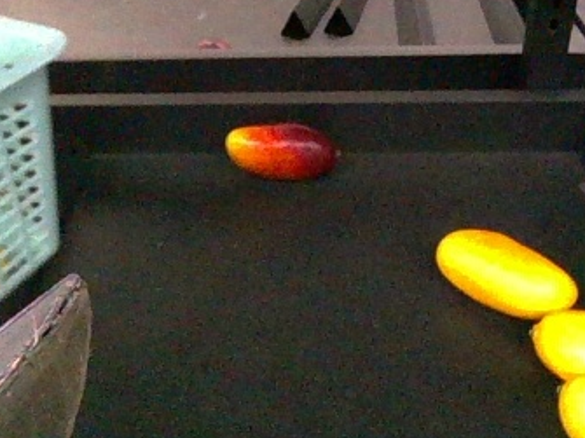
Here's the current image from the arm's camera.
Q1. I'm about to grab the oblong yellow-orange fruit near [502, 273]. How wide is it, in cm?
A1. 6.3 cm

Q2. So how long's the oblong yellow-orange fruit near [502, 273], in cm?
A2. 12.3 cm

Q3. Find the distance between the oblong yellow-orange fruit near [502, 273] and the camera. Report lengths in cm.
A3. 60.1 cm

